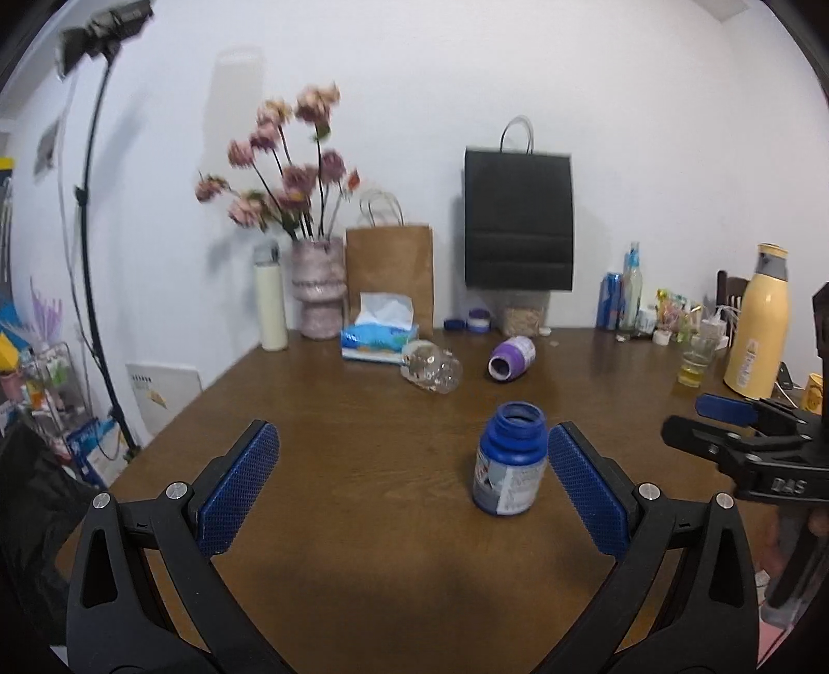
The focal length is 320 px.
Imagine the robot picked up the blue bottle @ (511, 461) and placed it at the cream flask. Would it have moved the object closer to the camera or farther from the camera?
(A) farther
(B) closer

(A) farther

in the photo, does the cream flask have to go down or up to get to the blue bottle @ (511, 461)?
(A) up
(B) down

(B) down

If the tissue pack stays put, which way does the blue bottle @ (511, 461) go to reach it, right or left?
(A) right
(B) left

(B) left

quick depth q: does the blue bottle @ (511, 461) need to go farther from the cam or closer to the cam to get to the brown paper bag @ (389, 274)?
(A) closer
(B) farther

(B) farther

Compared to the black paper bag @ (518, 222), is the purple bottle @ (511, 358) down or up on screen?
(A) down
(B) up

(A) down

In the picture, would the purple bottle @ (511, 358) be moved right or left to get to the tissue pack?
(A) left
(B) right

(A) left

